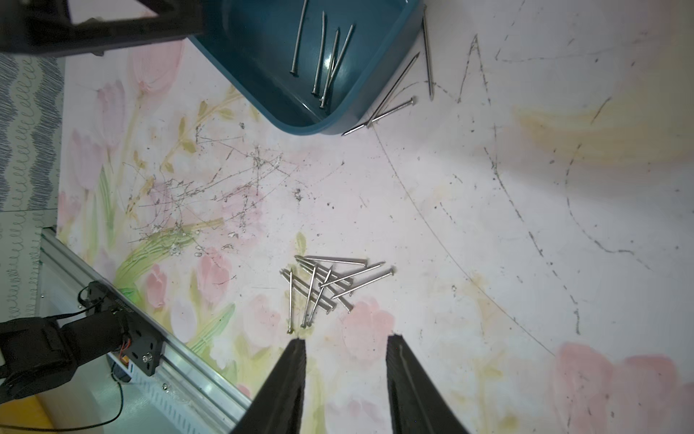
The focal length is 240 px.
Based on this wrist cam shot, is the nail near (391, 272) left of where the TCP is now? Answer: No.
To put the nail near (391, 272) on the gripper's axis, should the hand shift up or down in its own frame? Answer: Down.
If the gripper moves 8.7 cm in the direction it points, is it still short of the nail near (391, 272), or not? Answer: Yes.
